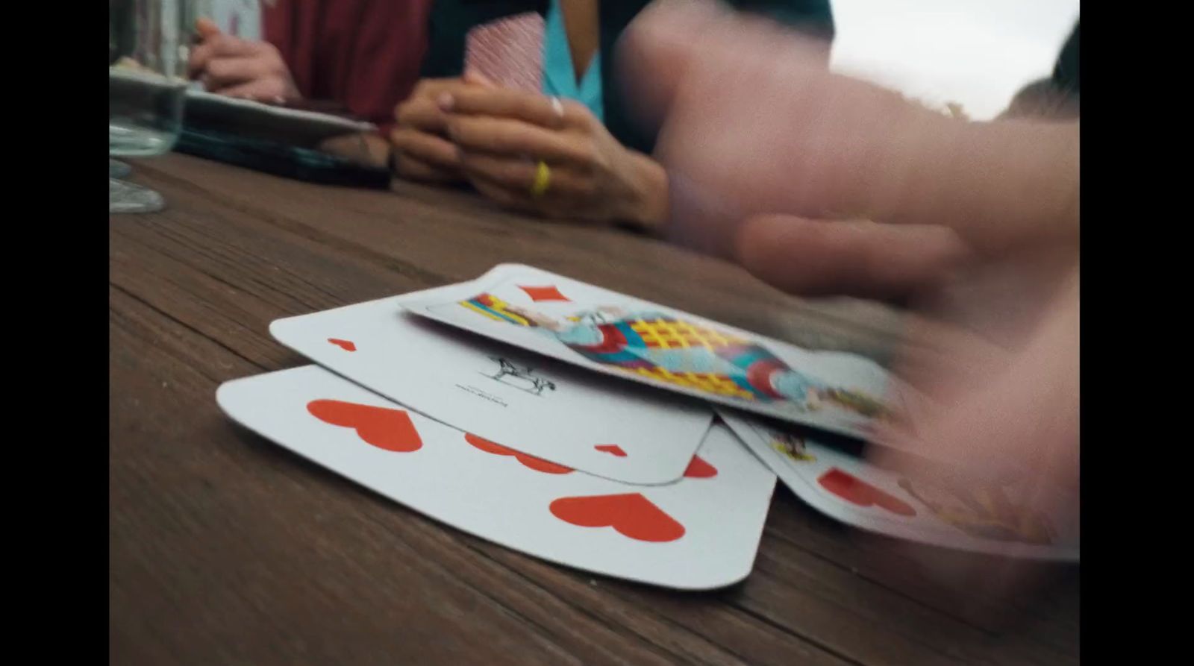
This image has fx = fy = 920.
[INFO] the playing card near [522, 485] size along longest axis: 8.0 centimetres
